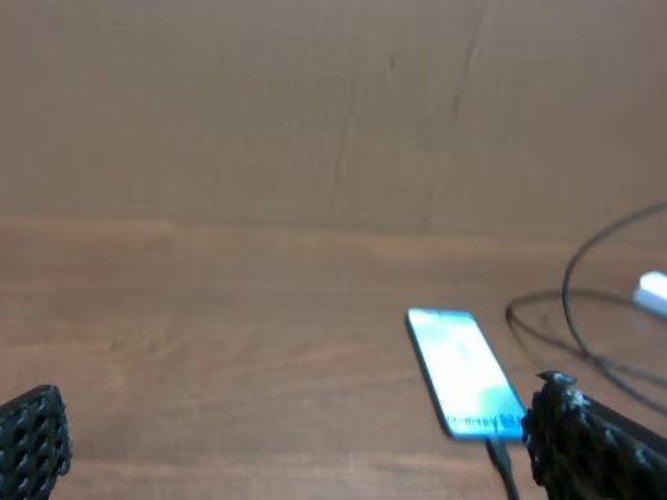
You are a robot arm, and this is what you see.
How far must the end effector move forward until its tips are level with the phone at column 481, row 410?
[A] 0.10 m [B] 1.01 m [C] 0.21 m [D] 0.46 m

C

What is the vertical displacement of the phone at column 481, row 410 from the gripper axis in the end effector's frame?
[A] 0.21 m up [B] 0.21 m down

B

The phone at column 481, row 410 sits on which side of the fingers, left or right?
[A] right [B] left

A

